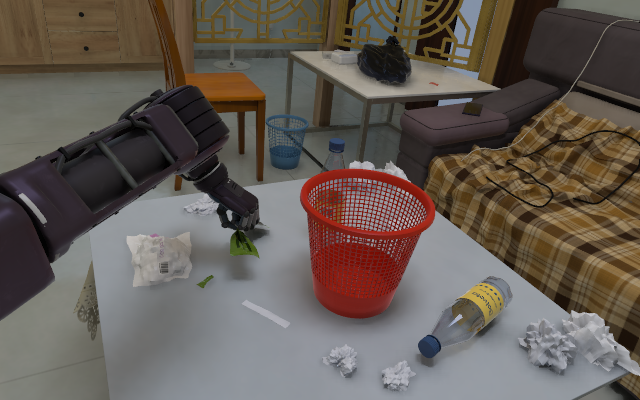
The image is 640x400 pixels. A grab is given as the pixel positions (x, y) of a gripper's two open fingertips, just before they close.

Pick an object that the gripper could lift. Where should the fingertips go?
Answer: [[326, 348], [361, 373]]

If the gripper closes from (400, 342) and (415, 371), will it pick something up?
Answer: No

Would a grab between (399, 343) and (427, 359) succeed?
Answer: No

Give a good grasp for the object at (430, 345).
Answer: [[411, 346], [444, 358]]

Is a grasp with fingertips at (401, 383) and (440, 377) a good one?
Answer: No

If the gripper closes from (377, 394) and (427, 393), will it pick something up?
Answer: No

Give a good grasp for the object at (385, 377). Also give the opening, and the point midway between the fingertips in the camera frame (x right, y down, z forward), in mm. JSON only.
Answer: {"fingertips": [[372, 377], [420, 375]], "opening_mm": 77, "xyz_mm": [118, 271, 721]}

